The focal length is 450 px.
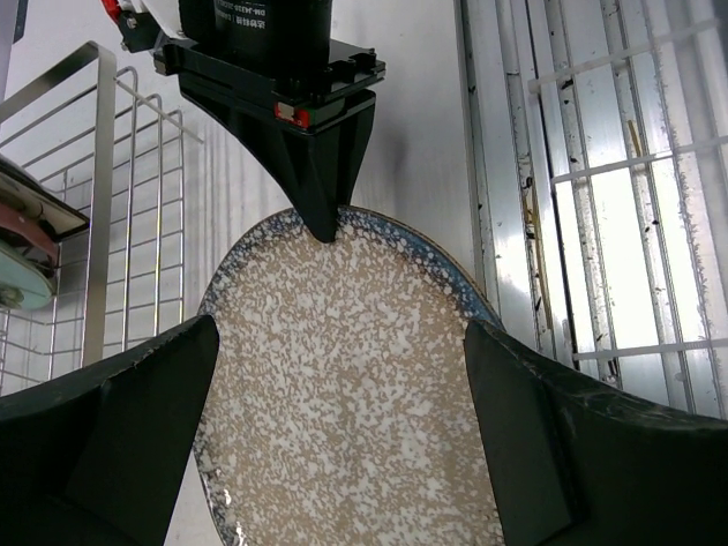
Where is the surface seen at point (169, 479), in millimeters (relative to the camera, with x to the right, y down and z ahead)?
(-49, 52, 112)

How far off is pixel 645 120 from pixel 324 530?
0.314 m

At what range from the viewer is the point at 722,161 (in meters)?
0.230

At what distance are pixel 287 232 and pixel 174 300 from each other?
18.1cm

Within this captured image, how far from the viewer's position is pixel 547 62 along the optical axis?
28.1 cm

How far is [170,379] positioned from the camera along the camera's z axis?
11.3 cm

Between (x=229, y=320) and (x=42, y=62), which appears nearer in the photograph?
(x=229, y=320)

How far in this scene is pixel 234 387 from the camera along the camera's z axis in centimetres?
33.5

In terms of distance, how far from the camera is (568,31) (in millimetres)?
278

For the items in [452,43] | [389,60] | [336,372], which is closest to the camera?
[336,372]

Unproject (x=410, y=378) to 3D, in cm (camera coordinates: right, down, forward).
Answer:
(2.6, 6.0, 25.9)

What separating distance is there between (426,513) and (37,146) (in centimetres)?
66.0

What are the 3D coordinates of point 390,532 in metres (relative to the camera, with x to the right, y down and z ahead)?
(0.016, 0.155, 0.268)

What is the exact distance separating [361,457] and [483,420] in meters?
0.178

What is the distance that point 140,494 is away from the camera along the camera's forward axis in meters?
0.097

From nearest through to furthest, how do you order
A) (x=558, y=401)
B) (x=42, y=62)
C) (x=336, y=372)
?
(x=558, y=401)
(x=336, y=372)
(x=42, y=62)

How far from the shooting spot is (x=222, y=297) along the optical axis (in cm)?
33.6

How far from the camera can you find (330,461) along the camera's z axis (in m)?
0.297

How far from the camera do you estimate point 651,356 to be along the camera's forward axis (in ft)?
0.756

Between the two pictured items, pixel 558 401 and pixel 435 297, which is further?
pixel 435 297

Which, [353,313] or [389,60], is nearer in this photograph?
[353,313]

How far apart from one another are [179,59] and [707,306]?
28.9cm

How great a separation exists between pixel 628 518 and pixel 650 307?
0.665 feet
